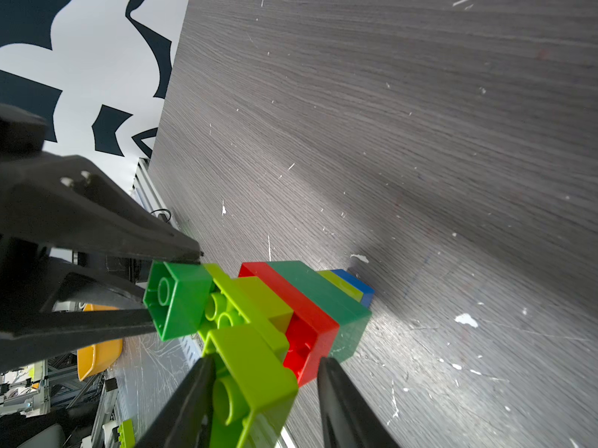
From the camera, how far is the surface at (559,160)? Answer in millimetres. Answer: 147 mm
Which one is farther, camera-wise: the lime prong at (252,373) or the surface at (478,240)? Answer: The surface at (478,240)
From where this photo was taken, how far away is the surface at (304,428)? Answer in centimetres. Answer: 23.8 cm
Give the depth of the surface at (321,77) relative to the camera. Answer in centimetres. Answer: 24.7 cm
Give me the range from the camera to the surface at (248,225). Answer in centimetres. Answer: 30.7 cm
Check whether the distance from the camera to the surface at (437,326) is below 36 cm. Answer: Yep
